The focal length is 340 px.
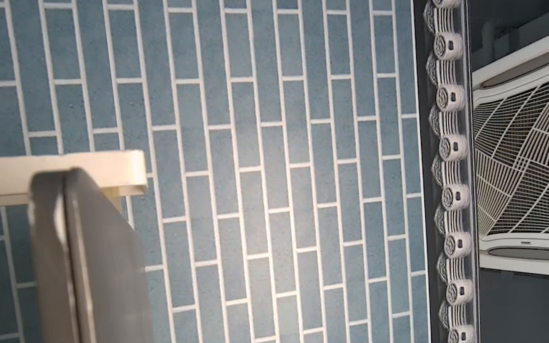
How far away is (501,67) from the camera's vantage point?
1754 millimetres

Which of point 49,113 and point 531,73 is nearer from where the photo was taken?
point 49,113

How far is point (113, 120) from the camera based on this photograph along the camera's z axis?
451mm

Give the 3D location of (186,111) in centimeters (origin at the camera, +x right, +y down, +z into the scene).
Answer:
(-12.6, -7.5, 48.1)

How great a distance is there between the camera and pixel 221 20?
1.655ft

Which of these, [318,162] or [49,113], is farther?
[318,162]

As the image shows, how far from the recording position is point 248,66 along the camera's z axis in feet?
1.687

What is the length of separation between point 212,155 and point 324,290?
26.6 cm

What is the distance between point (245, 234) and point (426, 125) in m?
0.349

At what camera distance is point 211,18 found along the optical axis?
19.67 inches

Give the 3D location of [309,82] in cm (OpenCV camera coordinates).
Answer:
(4.6, -11.6, 54.6)

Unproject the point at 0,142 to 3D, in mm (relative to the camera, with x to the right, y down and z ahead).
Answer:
(-355, -37, 404)

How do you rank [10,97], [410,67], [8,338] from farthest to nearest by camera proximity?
[410,67] → [10,97] → [8,338]

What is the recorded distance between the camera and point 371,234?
22.52 inches

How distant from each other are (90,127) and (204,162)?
6.27 inches

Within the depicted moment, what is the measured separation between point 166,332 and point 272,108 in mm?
342

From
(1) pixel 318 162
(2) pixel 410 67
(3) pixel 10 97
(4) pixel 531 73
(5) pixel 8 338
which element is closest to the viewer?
(5) pixel 8 338

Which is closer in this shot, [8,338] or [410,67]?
[8,338]

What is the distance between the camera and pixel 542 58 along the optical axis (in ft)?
5.262

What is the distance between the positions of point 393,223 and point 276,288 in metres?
0.224

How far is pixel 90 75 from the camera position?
1.472 ft

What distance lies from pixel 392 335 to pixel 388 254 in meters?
0.129

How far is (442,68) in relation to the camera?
0.629 m
